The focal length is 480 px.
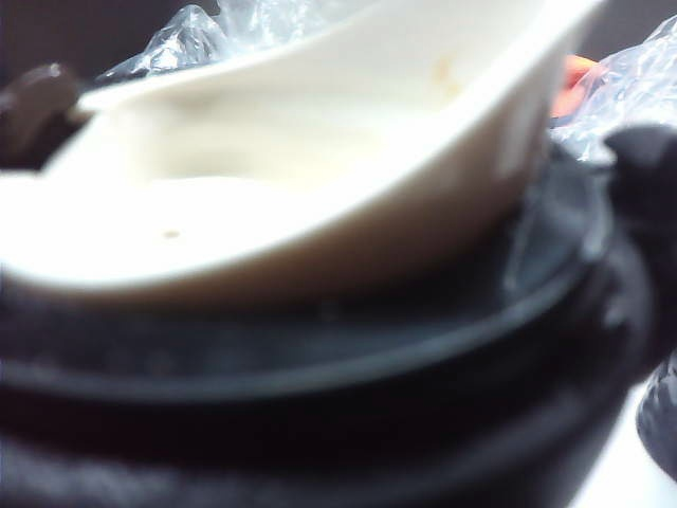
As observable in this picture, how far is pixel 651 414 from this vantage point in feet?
0.792

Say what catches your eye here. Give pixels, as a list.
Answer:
- pale spout (316, 159)

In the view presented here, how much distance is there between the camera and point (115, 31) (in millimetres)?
453

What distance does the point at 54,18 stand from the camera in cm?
42.3

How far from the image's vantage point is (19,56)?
1.397 ft

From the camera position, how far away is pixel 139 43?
1.535ft

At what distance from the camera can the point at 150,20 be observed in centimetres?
46.2

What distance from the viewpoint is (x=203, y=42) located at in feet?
0.967

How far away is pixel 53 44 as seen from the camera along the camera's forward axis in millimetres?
433
